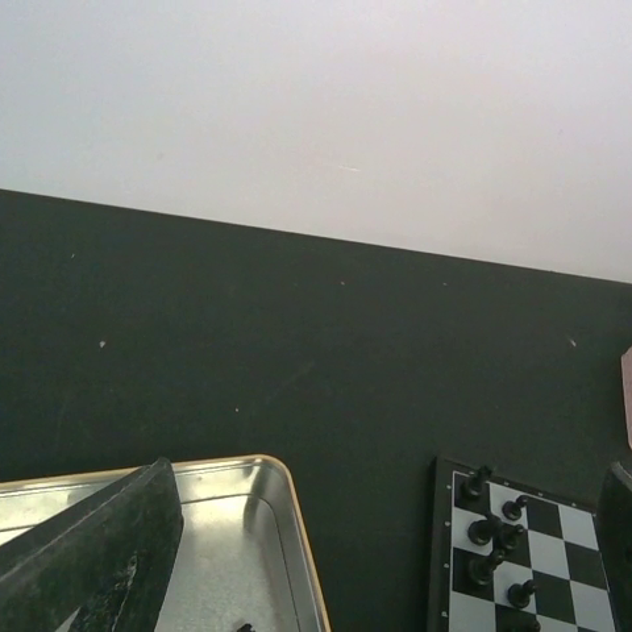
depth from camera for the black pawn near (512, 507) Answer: 39.9 centimetres
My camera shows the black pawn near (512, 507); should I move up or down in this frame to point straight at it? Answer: down
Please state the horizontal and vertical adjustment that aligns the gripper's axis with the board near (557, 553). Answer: 12.6 centimetres to the right and 26.0 centimetres down
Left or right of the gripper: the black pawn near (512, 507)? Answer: right
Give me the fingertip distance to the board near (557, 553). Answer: 35.5 centimetres
